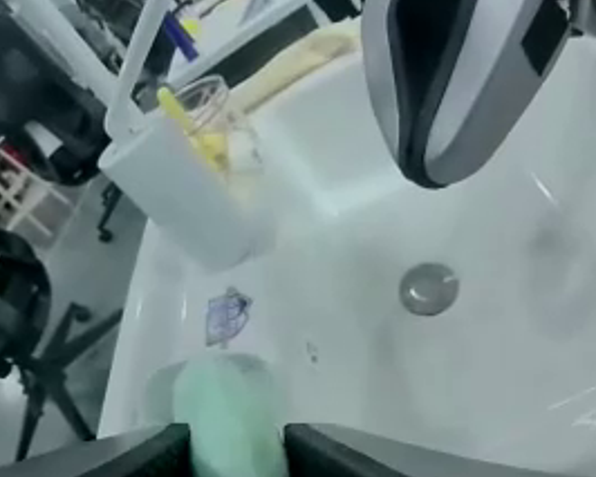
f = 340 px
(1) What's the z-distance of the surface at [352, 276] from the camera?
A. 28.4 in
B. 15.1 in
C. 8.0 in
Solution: B
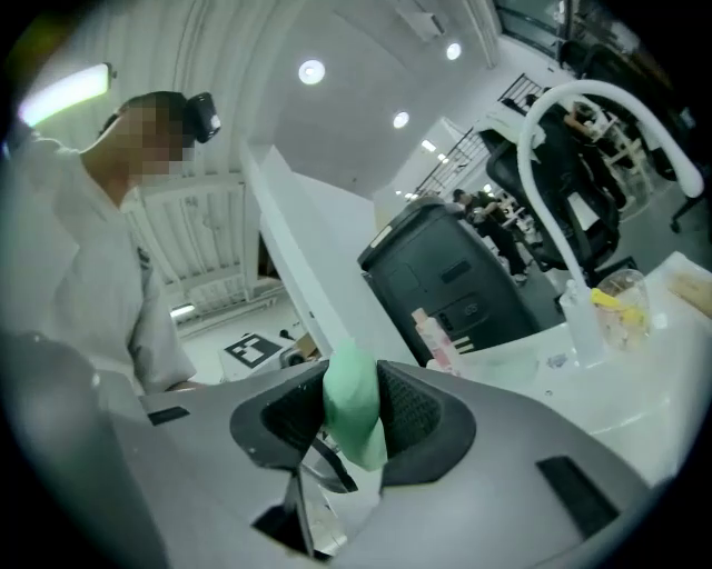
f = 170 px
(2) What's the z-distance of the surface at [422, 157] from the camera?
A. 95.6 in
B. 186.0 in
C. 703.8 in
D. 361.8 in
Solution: B
